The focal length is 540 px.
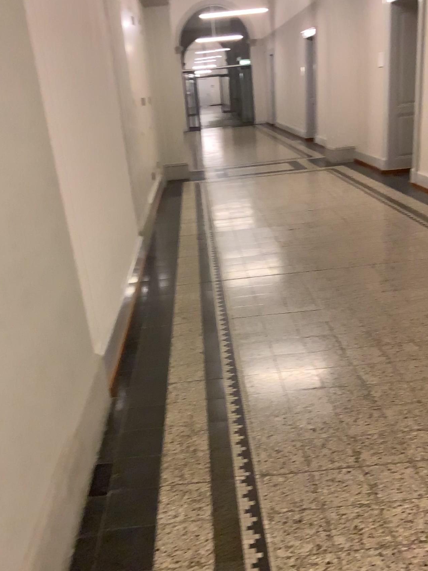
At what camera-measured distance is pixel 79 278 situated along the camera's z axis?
2460 mm

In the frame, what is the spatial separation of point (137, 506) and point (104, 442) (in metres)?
0.44

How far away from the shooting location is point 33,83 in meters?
1.98

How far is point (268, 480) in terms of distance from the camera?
6.88 feet

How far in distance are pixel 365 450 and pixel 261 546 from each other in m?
0.66

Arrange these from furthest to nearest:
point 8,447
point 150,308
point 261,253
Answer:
point 261,253, point 150,308, point 8,447

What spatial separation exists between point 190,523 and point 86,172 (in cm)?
195

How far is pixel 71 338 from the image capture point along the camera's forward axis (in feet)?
7.31

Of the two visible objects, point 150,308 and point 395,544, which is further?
point 150,308

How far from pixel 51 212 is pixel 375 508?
1645mm

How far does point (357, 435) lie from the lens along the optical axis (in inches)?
91.4

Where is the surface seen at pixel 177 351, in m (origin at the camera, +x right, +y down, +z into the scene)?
(-0.22, 0.40, 3.23)

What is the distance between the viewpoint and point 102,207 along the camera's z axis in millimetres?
3346

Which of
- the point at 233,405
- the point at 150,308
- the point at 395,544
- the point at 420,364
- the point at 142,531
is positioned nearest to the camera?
the point at 395,544

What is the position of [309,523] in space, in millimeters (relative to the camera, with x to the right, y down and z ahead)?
(333, 832, 1867)

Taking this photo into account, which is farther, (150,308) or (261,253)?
(261,253)

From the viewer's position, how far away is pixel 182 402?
269 centimetres

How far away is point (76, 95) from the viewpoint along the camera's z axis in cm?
281

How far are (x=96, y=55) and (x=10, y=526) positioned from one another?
3017 millimetres

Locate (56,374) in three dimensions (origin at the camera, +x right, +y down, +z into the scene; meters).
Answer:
(-0.57, 0.32, 1.96)

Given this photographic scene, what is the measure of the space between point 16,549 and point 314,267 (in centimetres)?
338

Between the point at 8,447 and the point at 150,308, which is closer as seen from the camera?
the point at 8,447

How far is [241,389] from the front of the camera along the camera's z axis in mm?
2755
